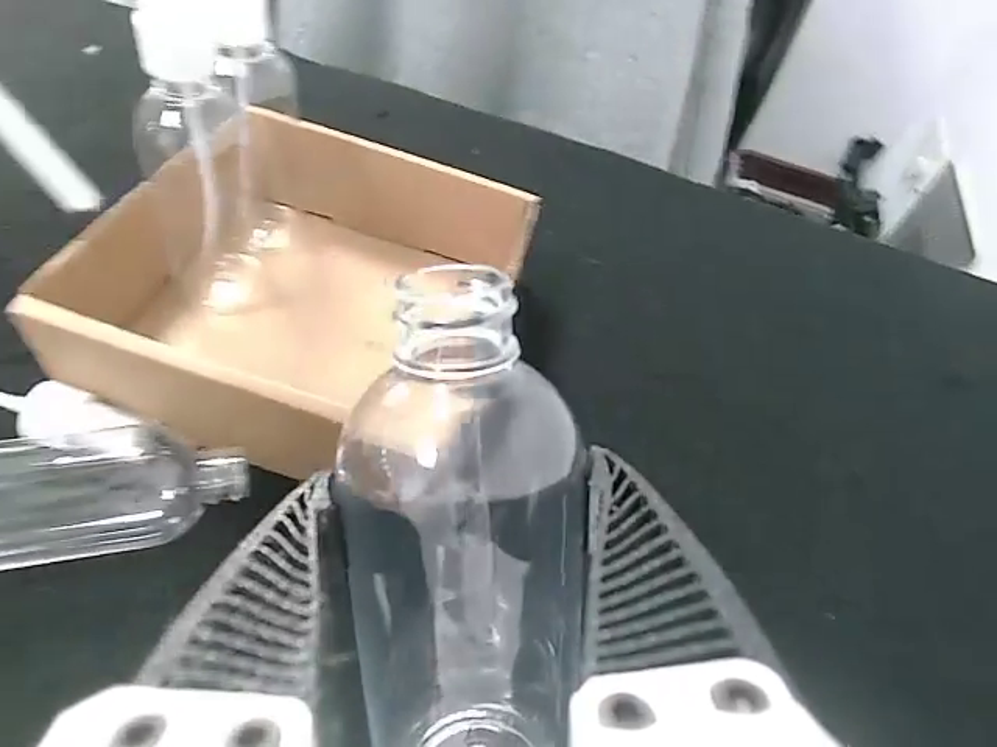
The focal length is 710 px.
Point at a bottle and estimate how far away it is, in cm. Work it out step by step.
Position in the image: (116, 489)
Edge pixels: (114, 430), (127, 549)
Apparent size = sqrt((127 - 114)**2 + (549 - 430)**2) = 120 px
True size ~ 4.4 cm
Depth = focal length * true size / apparent size = 710 * 4.4 / 120 = 26.0 cm
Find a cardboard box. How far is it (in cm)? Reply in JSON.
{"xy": [379, 217], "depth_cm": 34.4}
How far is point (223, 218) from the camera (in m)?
0.313
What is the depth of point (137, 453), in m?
0.254
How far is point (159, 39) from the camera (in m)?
0.237
